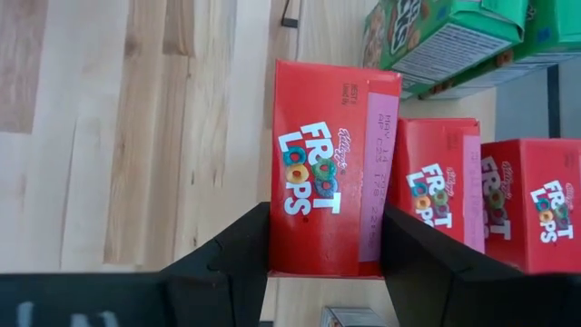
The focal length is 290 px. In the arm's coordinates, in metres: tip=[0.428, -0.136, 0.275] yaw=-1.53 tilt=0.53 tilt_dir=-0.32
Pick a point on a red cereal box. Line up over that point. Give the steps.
Red cereal box: at (336, 101)
Where the gripper would land: (320, 216)
Error right in the picture ≈ -0.002 m
Error up in the picture ≈ 0.035 m
Picture right, in the arm's axes = (cos(yaw), sin(yaw)) = (cos(-1.53), sin(-1.53)) = (0.041, -0.999)
Picture up, in the arm's axes = (-sin(yaw), cos(yaw)) = (0.999, 0.041)
Move = error right × picture right + error up × picture up = -0.002 × (0.041, -0.999) + 0.035 × (0.999, 0.041) = (0.035, 0.003) m
Goal = tip + move = (0.428, -0.136) + (0.035, 0.003) = (0.463, -0.133) m
Distance to move = √(0.035² + 0.003²) = 0.035 m
Already lined up (within 0.02 m)? 0.035 ≥ 0.02, so no
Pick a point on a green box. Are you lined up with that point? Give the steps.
Green box: at (430, 36)
Where the gripper would land: (320, 216)
Error right in the picture ≈ 0.070 m
Error up in the picture ≈ 0.093 m
Picture right, in the arm's axes = (cos(yaw), sin(yaw)) = (cos(-1.53), sin(-1.53)) = (0.041, -0.999)
Picture up, in the arm's axes = (-sin(yaw), cos(yaw)) = (0.999, 0.041)
Move = error right × picture right + error up × picture up = 0.070 × (0.041, -0.999) + 0.093 × (0.999, 0.041) = (0.096, -0.066) m
Goal = tip + move = (0.428, -0.136) + (0.096, -0.066) = (0.524, -0.202) m
Distance to move = √(0.096² + (-0.066)²) = 0.116 m
Lined up (within 0.02 m)? 0.116 ≥ 0.02, so no
